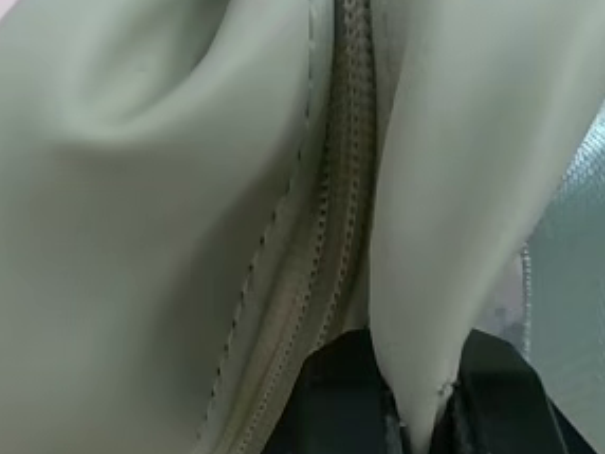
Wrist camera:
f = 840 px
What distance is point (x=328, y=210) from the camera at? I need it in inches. 3.7in
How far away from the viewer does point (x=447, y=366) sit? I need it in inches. 2.9in
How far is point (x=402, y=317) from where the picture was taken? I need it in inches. 3.0in
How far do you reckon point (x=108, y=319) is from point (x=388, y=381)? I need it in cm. 3.6cm
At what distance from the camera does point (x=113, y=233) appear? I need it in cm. 9.1cm
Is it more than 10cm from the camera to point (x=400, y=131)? no
